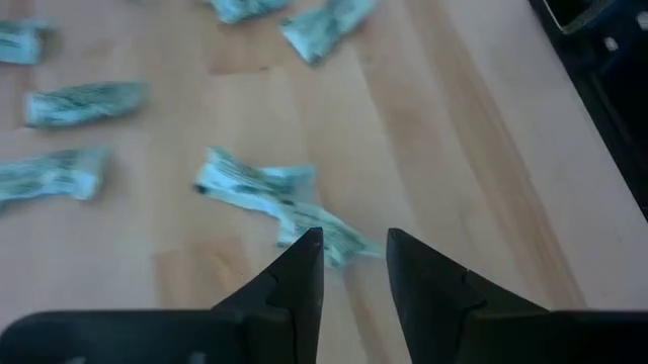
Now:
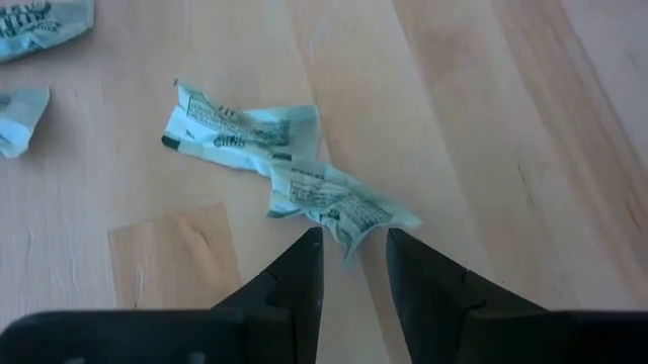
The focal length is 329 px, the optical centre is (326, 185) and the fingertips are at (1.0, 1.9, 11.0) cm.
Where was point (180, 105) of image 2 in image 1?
[211, 162]
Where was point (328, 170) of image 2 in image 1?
[321, 213]
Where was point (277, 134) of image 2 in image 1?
[283, 185]
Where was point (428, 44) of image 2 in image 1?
[394, 120]
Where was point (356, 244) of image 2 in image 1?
[342, 269]
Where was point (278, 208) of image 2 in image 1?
[284, 241]
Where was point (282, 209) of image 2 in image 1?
[288, 241]
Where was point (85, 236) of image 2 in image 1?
[132, 259]
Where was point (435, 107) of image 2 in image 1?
[399, 166]
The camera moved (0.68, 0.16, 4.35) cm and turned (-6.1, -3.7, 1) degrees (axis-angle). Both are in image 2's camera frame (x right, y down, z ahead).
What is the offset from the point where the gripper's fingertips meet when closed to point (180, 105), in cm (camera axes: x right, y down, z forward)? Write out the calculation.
In image 1: (211, 162)
Lens distortion: small
With the camera's turn undone = (211, 162) rotated by (6.1, 3.7, -1) degrees = (232, 129)
Shift in x = 232 - 180 = 52 px
Pixels from centre = 232 - 326 = -94 px
Depth = (focal length * move right - pixels from centre * move ahead) / shift = (329 * 0.68 - (-94) * 4.35) / 52 = (223.72 - (-408.9)) / 52 = 632.62 / 52 = 12.2 cm
Right of the camera = (x - centre x) * depth / focal length = (180 - 326) * 12.2 / 329 = -5.4 cm
Down from the camera = (y - centre y) * depth / focal length = (105 - 185) * 12.2 / 329 = -3.0 cm
From the fingertips = (right, down, depth) - fingertips = (-5.4, -3.0, 12.2) - (1.0, 1.9, 11.0) = (-6.4, -4.9, 1.2) cm
Would the fingertips close on that exact spot? no
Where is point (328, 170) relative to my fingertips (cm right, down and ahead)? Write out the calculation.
In image 1: (321, 213)
Lens distortion: small
With the camera's turn undone = (321, 213) rotated by (6.1, 3.7, -1) degrees = (342, 178)
Shift in x = 342 - 328 = 14 px
Pixels from centre = 342 - 326 = 16 px
Depth = (focal length * move right - pixels from centre * move ahead) / shift = (329 * 0.68 - 16 * 4.35) / 14 = (223.72 - 69.6) / 14 = 154.12 / 14 = 11.0 cm
Right of the camera = (x - centre x) * depth / focal length = (328 - 326) * 11.0 / 329 = 0.1 cm
Down from the camera = (y - centre y) * depth / focal length = (170 - 185) * 11.0 / 329 = -0.5 cm
From the fingertips = (right, down, depth) - fingertips = (0.1, -0.5, 11.0) - (1.0, 1.9, 11.0) = (-0.9, -2.4, 0.0) cm
Would the fingertips close on that exact spot? no
